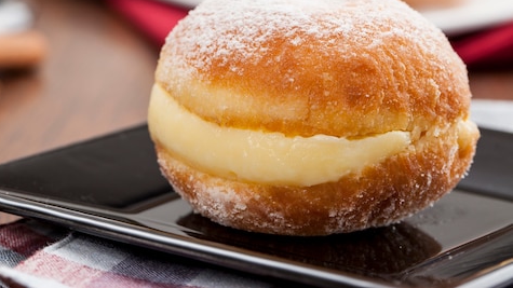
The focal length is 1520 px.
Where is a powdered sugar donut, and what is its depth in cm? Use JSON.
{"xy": [310, 108], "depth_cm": 37.7}
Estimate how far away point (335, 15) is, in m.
0.392
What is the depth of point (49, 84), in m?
0.603
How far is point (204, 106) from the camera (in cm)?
39.2
